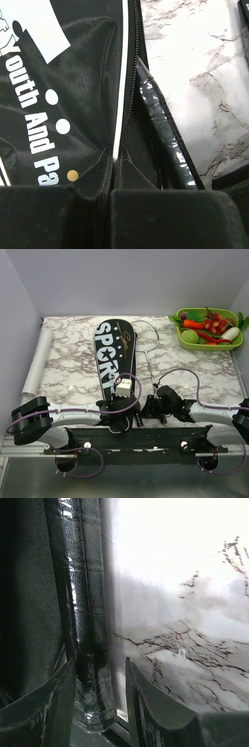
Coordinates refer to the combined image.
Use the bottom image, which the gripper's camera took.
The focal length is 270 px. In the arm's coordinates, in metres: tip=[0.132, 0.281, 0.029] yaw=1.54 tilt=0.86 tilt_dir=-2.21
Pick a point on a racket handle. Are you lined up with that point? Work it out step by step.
Racket handle: pixel (85, 571)
Spot straight below the gripper: (100, 668)
Gap right in the image ≈ -0.006 m
Gap up in the image ≈ 0.054 m
Image right, in the arm's axes = (cos(yaw), sin(yaw)) = (cos(1.54), sin(1.54)) = (0.031, 1.000)
Image up, in the arm's axes = (-sin(yaw), cos(yaw)) = (-1.000, 0.031)
Move = gap right × image right + gap up × image up = -0.006 × (0.031, 1.000) + 0.054 × (-1.000, 0.031) = (-0.054, -0.004) m
Target = tip + move = (0.132, 0.281) + (-0.054, -0.004) = (0.078, 0.277) m
Length of the move = √((-0.054)² + (-0.004)²) = 0.054 m
Lined up (within 0.02 m)? 0.054 ≥ 0.02, so no
